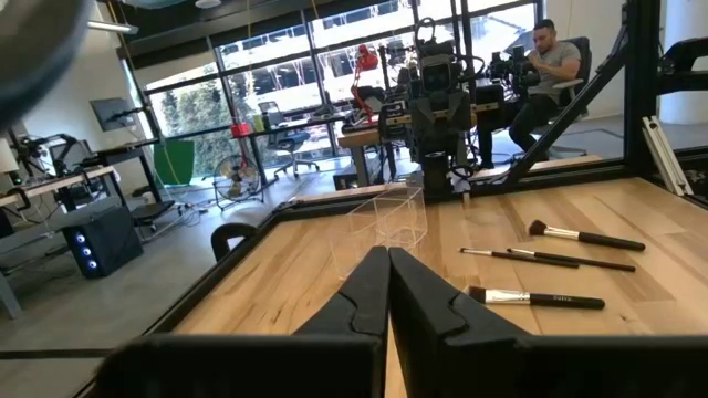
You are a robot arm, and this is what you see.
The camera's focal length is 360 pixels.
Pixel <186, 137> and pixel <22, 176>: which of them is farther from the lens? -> pixel <186, 137>
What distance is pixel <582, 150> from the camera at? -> 11 ft
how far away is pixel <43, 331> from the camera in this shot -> 8 ft
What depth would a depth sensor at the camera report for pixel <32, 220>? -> 10 ft
